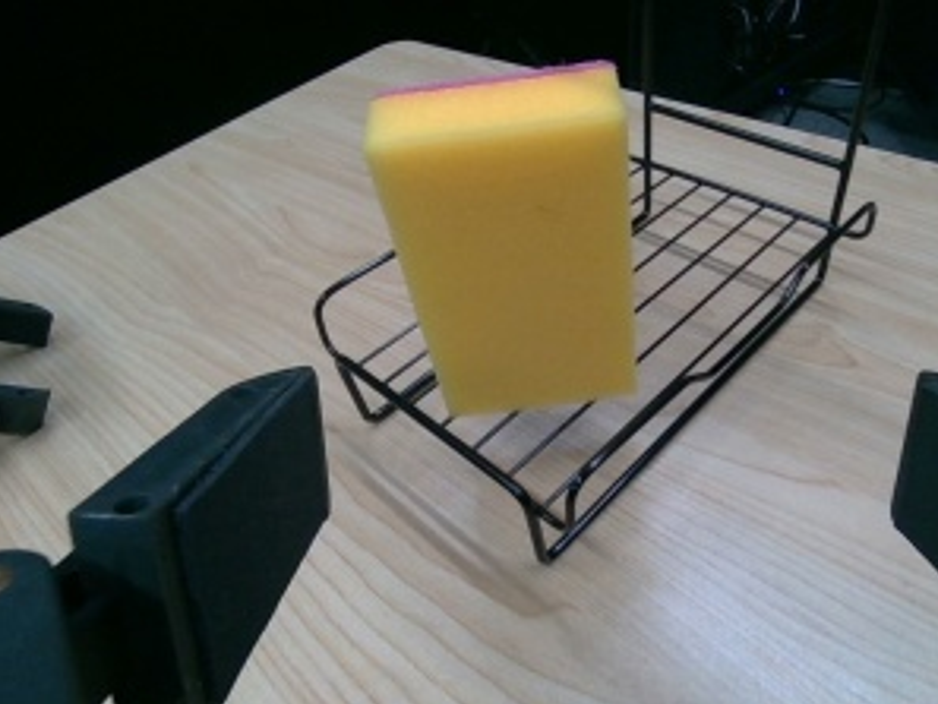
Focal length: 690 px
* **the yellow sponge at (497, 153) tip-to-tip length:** 11 cm
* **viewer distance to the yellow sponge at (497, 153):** 18 cm
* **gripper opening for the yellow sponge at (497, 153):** 7 cm
